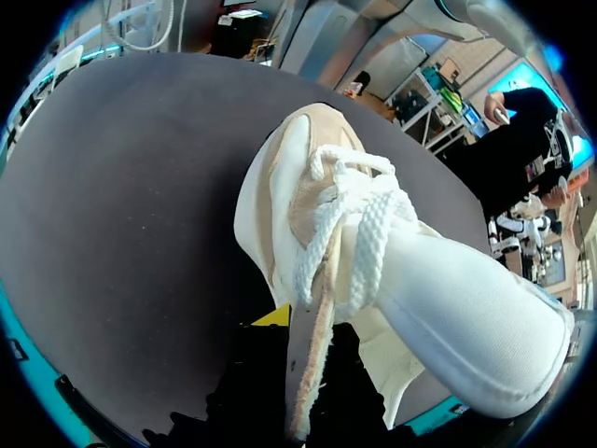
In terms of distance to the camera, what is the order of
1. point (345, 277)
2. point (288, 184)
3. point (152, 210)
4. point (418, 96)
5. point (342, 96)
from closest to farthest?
point (345, 277) → point (288, 184) → point (152, 210) → point (342, 96) → point (418, 96)

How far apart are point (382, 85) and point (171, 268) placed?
107.02 inches

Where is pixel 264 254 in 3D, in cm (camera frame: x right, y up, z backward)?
(-1.9, -1.5, -11.5)

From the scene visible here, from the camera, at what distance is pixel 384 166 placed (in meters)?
0.099

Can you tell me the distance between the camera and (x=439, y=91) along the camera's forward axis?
108.7cm

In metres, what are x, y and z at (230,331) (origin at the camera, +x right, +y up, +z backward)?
(-0.064, -0.100, -0.166)

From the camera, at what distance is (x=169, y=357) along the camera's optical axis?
5.26 inches

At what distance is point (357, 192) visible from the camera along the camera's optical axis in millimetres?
77

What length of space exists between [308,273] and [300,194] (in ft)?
0.127

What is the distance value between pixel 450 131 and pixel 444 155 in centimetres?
27.9

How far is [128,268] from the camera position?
0.474ft

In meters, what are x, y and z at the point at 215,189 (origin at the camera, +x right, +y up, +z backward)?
(-0.089, 0.044, -0.202)

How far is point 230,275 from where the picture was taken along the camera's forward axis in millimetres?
183

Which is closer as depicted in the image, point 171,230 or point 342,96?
point 171,230

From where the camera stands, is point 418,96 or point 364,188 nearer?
point 364,188

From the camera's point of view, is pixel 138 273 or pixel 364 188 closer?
pixel 364 188

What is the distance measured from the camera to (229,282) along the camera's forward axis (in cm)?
18.0

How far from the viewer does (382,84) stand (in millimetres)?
1780

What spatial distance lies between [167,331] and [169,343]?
0.043 feet

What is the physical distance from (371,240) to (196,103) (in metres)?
0.310

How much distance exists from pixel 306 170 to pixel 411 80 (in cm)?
257.4

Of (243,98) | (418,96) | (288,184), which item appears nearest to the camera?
(288,184)

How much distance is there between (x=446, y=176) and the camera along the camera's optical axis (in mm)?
428
